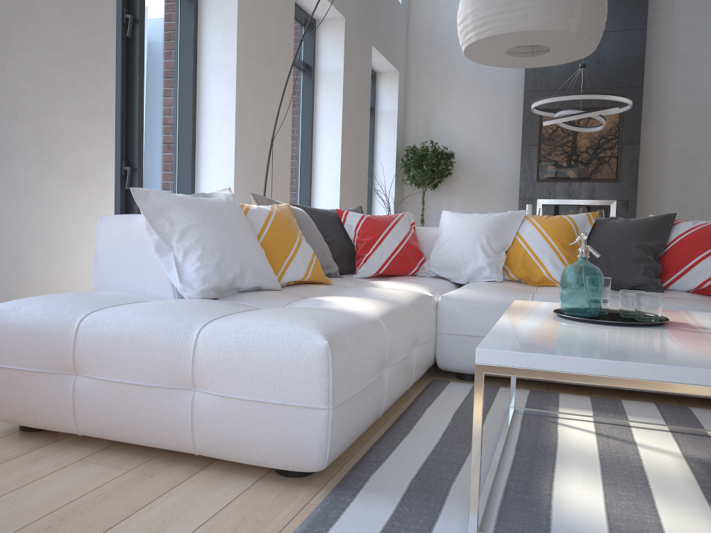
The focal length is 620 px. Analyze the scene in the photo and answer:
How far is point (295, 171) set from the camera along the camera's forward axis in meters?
6.79

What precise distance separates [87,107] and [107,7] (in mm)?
574

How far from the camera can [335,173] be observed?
682cm

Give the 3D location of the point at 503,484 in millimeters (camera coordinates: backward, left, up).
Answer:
(-1679, -404, -596)

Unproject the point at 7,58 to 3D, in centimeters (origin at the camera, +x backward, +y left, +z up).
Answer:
(-274, 155, 92)

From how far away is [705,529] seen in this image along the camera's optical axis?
146 centimetres

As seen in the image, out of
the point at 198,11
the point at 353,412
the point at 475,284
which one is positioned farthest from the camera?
the point at 198,11

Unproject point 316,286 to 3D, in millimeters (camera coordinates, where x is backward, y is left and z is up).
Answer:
(-2749, 172, -91)

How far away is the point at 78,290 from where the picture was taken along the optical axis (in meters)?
3.20

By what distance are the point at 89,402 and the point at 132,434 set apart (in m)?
0.17

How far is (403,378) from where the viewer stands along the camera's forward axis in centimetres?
228

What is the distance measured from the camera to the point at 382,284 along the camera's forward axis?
3.03 m

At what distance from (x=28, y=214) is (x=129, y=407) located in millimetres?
1559

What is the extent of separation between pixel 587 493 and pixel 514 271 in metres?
1.80

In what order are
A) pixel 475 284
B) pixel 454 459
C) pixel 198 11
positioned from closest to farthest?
pixel 454 459 < pixel 475 284 < pixel 198 11

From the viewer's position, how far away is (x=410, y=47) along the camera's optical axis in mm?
9263

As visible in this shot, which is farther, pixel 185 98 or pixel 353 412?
pixel 185 98

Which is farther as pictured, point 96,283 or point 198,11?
point 198,11

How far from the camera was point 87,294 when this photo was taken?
2.11 metres

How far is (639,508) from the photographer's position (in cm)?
156

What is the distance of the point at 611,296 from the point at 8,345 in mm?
2410

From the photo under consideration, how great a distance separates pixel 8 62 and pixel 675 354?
2.87 metres

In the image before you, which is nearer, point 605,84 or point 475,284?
point 475,284
